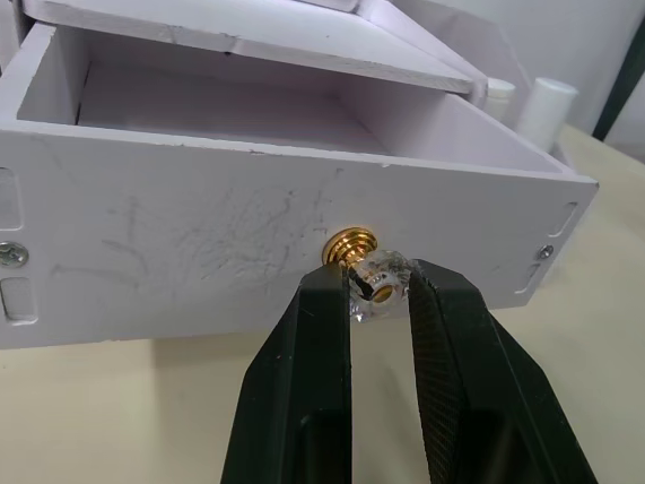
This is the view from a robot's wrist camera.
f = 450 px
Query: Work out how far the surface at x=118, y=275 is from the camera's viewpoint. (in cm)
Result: 9.4
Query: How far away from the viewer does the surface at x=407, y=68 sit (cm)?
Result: 16.5
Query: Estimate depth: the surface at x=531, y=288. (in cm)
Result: 14.2
